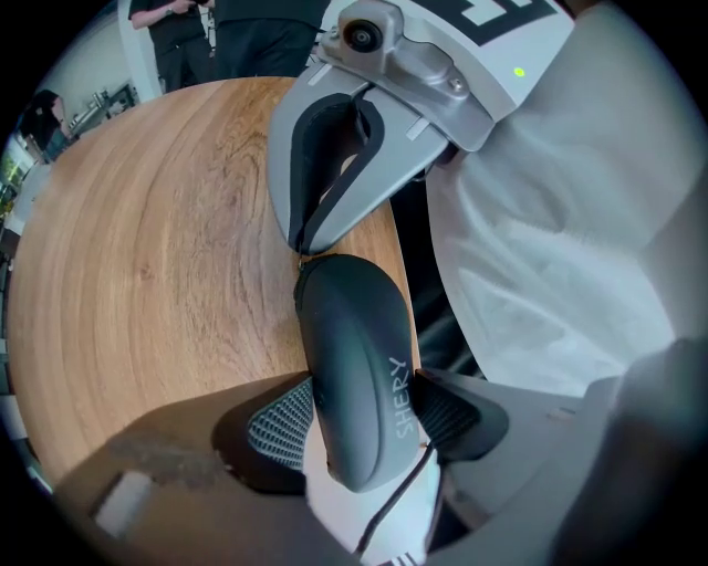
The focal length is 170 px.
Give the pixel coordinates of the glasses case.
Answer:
[349,355]

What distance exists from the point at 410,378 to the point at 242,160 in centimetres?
26.0

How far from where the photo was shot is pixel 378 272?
0.096 metres

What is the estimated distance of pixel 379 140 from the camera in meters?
0.067

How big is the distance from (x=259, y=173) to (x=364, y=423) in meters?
0.237

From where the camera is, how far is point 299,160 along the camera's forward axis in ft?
0.258

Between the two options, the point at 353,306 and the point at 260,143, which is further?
the point at 260,143

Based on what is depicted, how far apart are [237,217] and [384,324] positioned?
16.4 centimetres

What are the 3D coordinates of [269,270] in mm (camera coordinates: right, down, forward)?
(-79, -15, 138)

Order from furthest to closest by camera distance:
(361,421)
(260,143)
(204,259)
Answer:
(260,143) → (204,259) → (361,421)

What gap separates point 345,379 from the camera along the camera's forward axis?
74mm

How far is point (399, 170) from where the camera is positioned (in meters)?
0.073

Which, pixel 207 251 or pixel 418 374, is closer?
pixel 418 374

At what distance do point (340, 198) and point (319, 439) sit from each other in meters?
0.200

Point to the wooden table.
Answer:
(145, 278)

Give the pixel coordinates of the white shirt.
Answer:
(553,255)

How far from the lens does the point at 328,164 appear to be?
0.099 meters

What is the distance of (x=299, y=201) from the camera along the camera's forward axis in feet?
0.293

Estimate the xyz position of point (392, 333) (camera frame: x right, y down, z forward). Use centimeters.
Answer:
(1.8, 2.4, 8.4)

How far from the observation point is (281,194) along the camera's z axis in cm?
8.8
